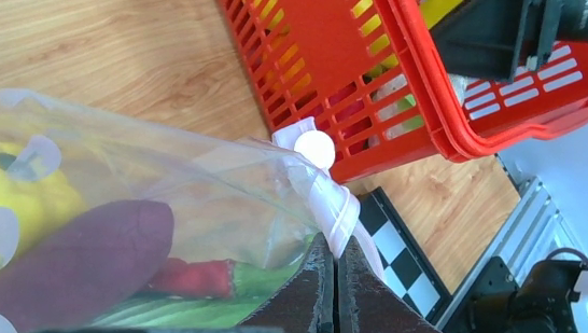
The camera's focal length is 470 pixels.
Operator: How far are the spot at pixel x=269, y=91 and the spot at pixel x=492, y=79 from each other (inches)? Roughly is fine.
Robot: 9 in
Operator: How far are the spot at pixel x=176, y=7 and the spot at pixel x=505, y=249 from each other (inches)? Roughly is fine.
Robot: 21 in
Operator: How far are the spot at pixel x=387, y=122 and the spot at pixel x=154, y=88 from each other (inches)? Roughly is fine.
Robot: 9 in
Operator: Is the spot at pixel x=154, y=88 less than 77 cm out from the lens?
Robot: yep
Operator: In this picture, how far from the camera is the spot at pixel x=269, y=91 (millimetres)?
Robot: 474 mm
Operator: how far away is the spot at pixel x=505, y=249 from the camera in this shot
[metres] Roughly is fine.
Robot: 0.66 m
